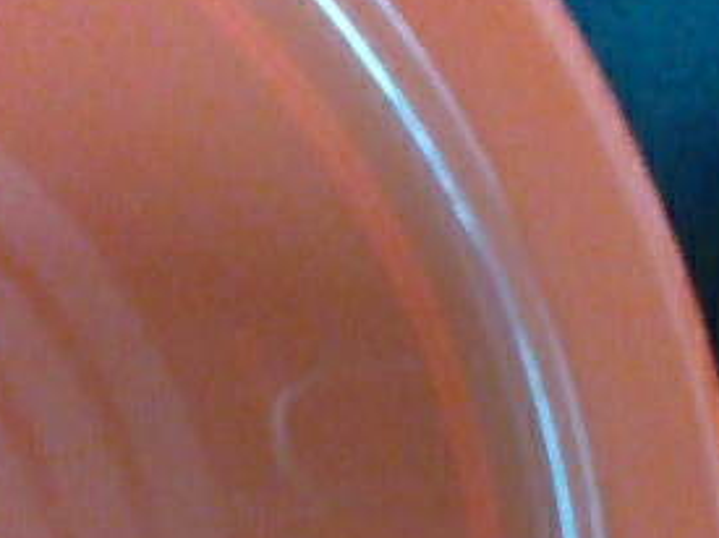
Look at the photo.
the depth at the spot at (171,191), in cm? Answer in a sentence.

The spot at (171,191) lies at roughly 12.7 cm from the camera.

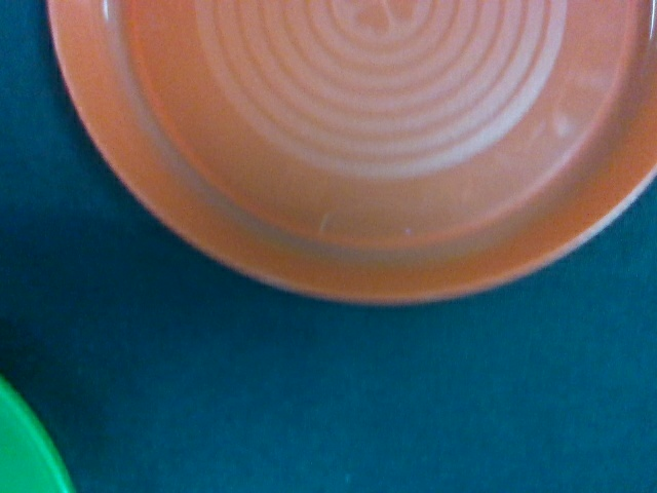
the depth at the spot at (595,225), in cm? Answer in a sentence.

The spot at (595,225) lies at roughly 17.6 cm from the camera.

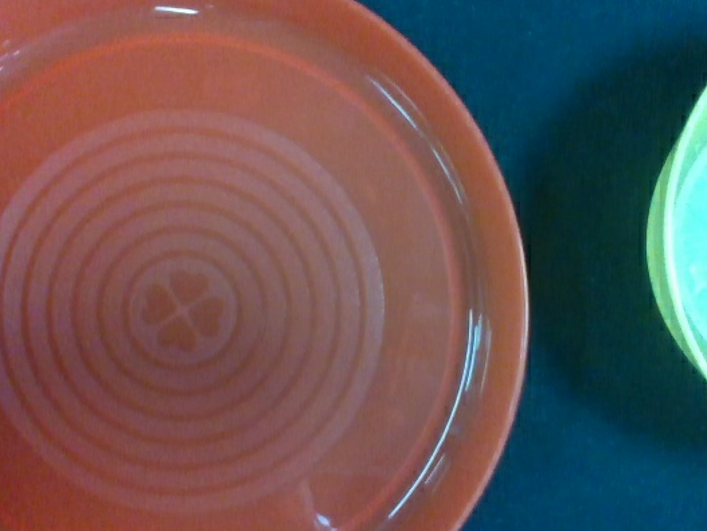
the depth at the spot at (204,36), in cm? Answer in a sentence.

The spot at (204,36) lies at roughly 22.8 cm from the camera.

